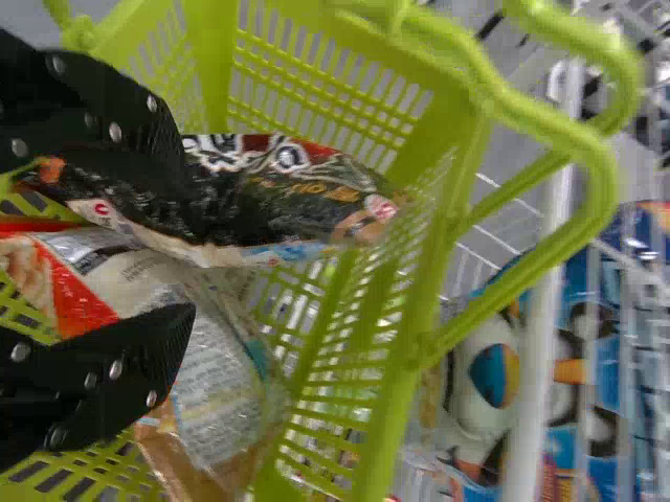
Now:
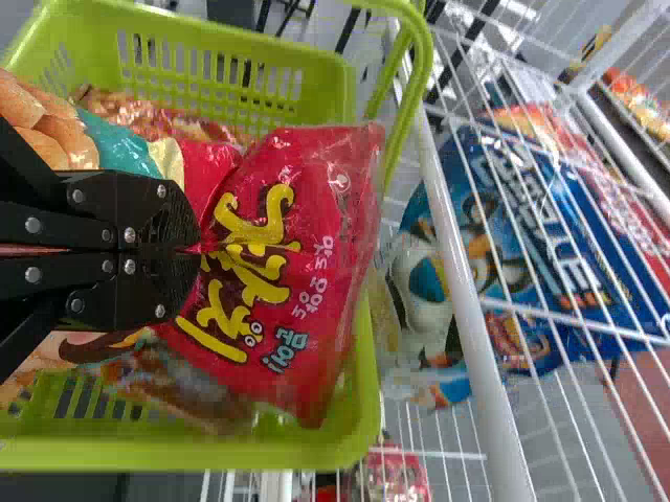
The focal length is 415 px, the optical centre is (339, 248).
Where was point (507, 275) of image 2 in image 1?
[589, 425]
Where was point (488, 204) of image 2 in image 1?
[602, 322]
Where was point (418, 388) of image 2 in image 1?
[438, 469]
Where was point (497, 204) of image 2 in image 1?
[614, 331]
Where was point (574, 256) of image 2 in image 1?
out of view
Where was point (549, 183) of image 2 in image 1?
out of view
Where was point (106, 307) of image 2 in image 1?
on the gripper
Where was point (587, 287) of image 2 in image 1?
out of view
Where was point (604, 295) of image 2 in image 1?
out of view
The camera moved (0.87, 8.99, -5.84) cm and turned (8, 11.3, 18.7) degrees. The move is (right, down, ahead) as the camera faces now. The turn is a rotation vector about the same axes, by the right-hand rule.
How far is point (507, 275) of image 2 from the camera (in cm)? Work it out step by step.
In image 1: (589, 425)
Lens distortion: small
Corrected for the turn = (589, 425) rotated by (-8, -11.3, -18.7) degrees = (548, 399)
Disparity in y = 399 - 275 = 124 px
Pixels from centre = 399 - 248 = 151 px
Depth = (focal length * move down - pixels from centre * move ahead) / disparity = (415 * 8.99 - 151 * (-5.84)) / 124 = (3730.85 - (-881.84)) / 124 = 4612.69 / 124 = 37.2 cm
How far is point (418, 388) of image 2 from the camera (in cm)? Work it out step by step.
In image 1: (438, 469)
Lens distortion: small
Corrected for the turn = (438, 469) rotated by (-8, -11.3, -18.7) degrees = (437, 503)
Disparity in y = 503 - 388 = 115 px
Pixels from centre = 503 - 248 = 255 px
Depth = (focal length * move down - pixels from centre * move ahead) / disparity = (415 * 8.99 - 255 * (-5.84)) / 115 = (3730.85 - (-1489.2)) / 115 = 5220.05 / 115 = 45.4 cm
